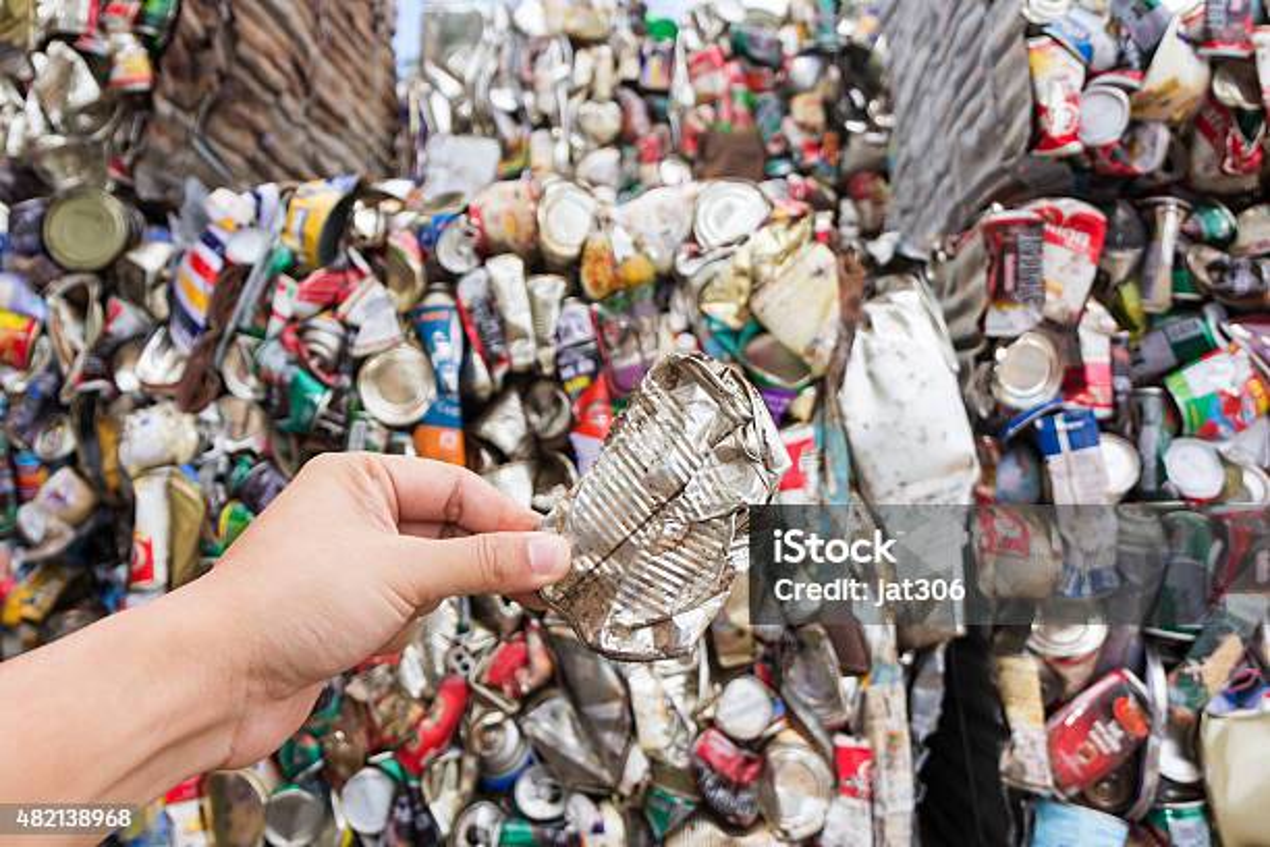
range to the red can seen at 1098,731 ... 0.747 metres
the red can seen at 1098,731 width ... 0.068 metres
